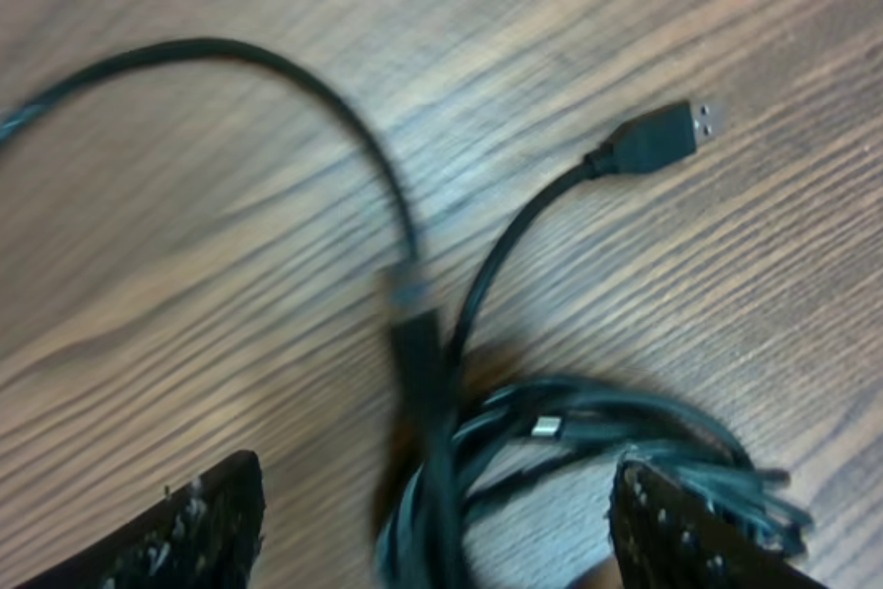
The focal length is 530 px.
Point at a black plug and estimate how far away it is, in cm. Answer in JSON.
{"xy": [659, 138], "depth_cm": 16.3}
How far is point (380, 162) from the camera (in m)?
0.165
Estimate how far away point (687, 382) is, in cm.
16.9
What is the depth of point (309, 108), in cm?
16.4
